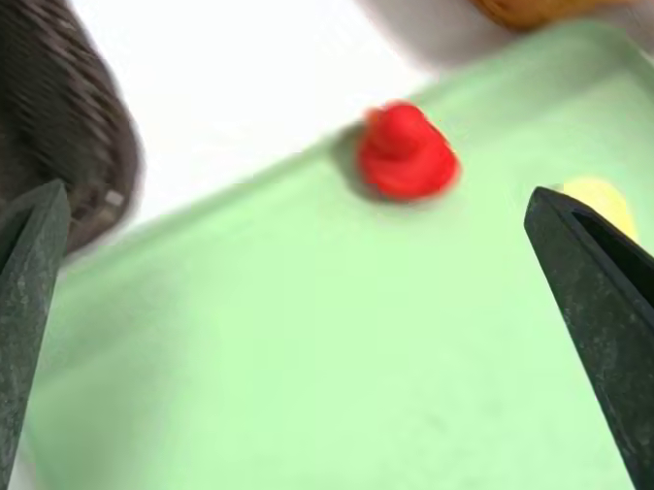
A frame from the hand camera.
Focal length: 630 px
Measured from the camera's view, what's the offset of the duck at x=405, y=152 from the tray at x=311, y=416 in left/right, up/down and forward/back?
1.8 in to the right, 4.7 in up, 0.9 in forward
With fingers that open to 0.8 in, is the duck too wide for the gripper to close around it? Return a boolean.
true
